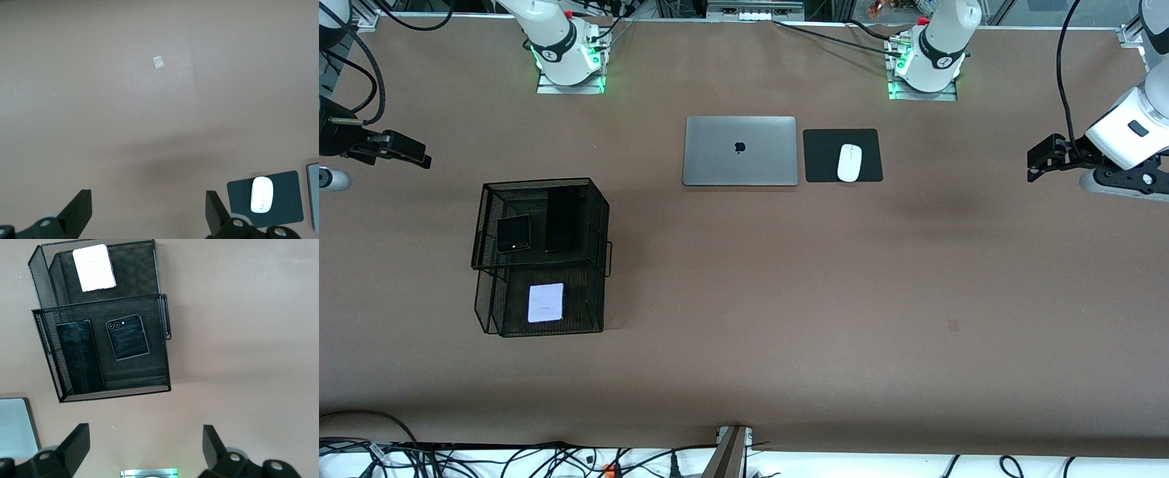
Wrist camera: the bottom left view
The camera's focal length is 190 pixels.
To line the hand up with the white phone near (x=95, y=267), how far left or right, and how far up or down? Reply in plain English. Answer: 125 millimeters to the left and 226 millimeters up should do it.
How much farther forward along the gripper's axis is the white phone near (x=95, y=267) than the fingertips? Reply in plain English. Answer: About 272 millimeters.
